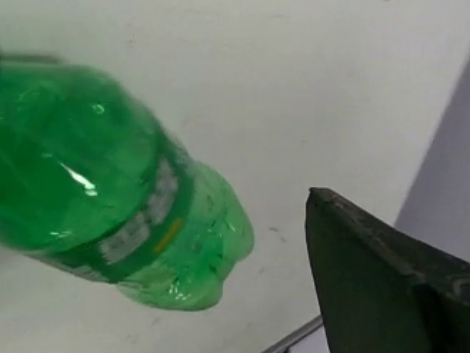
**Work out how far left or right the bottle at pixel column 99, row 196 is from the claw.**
1.3 centimeters to the left

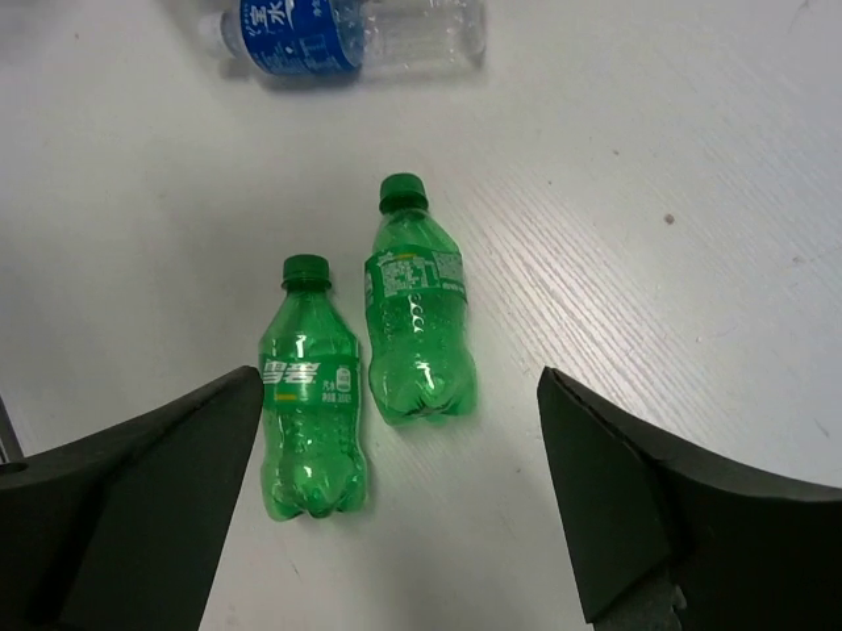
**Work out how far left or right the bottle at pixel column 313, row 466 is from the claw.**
5.4 centimeters to the left

